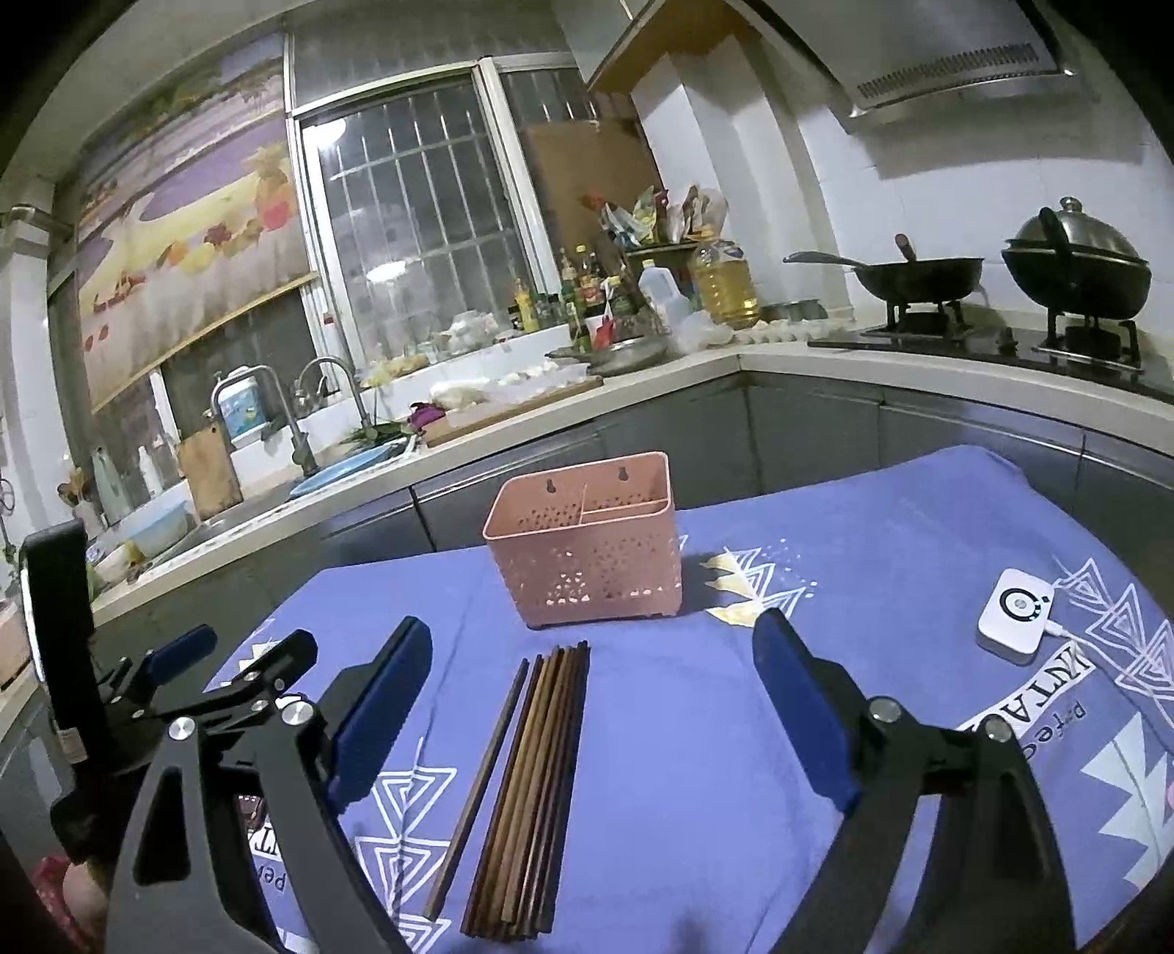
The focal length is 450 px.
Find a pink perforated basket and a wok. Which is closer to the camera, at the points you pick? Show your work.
Pink perforated basket: pixel (580, 541), depth ≈ 36.9 cm
Wok: pixel (927, 279), depth ≈ 58.4 cm
Compare the depths: 36.9 < 58.4
Closer to the camera: pink perforated basket
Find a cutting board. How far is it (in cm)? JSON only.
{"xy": [205, 459], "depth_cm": 102.2}
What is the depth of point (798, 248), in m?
1.09
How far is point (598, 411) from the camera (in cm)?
87.8
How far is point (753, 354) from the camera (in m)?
0.90
